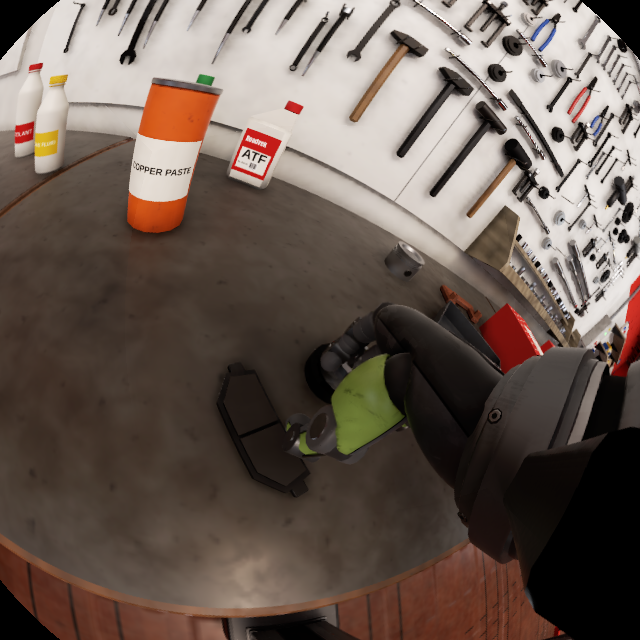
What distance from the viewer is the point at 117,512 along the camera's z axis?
0.306ft

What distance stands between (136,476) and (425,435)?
0.624 ft

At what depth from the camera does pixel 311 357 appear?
256 mm

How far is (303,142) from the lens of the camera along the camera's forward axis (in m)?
0.53

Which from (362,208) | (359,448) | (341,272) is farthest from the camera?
(362,208)

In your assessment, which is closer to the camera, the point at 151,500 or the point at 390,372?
the point at 390,372

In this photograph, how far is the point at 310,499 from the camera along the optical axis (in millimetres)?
173

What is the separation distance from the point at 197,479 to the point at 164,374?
0.302 feet

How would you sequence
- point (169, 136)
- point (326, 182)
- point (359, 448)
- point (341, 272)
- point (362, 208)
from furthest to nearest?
point (362, 208)
point (326, 182)
point (341, 272)
point (169, 136)
point (359, 448)

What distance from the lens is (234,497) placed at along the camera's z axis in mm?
148

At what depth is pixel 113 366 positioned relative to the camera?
158 mm

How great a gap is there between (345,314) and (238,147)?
419 mm

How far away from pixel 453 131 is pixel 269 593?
0.92m

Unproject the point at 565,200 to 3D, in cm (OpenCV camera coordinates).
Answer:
(102.0, -49.7, 58.0)

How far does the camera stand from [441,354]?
2.92 inches

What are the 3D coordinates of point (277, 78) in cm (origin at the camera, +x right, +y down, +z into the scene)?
(-10.1, -57.5, 38.6)

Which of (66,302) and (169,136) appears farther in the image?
(169,136)

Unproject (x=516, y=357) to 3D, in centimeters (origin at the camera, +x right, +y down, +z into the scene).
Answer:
(51.5, 9.8, 50.4)

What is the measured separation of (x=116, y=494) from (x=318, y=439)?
16.1cm

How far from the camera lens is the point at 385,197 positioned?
2.209 feet

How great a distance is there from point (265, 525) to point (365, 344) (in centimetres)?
16.2

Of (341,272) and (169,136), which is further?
(341,272)

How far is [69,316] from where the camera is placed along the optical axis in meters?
0.15
